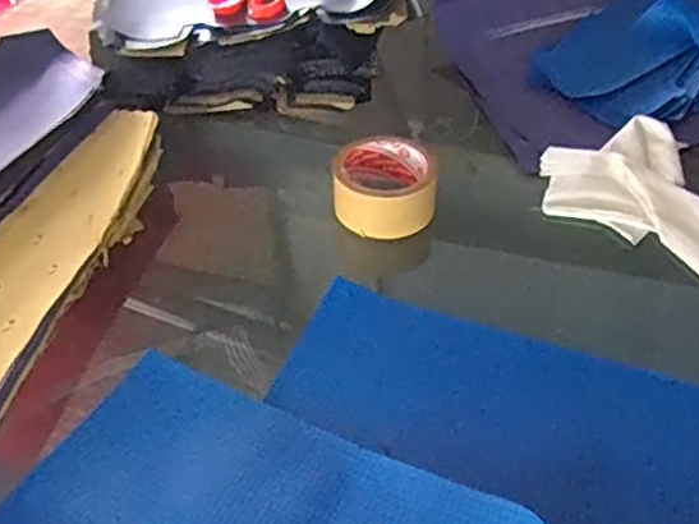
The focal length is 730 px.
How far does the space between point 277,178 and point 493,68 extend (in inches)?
10.79

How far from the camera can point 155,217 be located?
67.6 centimetres

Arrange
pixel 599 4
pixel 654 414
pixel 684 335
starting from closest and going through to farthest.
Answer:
pixel 654 414 → pixel 684 335 → pixel 599 4

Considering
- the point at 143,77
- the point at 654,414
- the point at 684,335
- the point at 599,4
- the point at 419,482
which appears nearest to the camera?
the point at 419,482

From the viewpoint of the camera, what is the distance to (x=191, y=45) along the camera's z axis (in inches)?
28.62

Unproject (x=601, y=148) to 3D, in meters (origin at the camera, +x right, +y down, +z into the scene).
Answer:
(0.248, -0.111, 0.714)

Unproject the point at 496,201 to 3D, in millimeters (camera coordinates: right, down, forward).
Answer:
(140, -58, 692)

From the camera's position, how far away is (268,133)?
0.796 metres

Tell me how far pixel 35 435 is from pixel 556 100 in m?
0.602

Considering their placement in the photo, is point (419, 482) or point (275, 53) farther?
point (275, 53)

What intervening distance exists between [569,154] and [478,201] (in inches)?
3.91

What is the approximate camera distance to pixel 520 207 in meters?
0.679

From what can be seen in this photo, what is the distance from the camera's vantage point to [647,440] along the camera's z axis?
1.684 ft

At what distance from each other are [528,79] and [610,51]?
0.107m

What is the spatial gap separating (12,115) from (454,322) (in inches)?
17.43

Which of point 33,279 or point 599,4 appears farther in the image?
point 599,4

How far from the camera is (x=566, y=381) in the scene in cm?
53.8

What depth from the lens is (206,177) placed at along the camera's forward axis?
818 millimetres

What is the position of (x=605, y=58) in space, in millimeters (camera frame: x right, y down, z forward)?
(291, -232, 825)

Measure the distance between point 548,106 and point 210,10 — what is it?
37.1 centimetres

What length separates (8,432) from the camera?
1.738ft

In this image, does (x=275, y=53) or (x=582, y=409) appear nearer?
(x=582, y=409)

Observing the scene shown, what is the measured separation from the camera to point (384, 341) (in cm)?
55.3
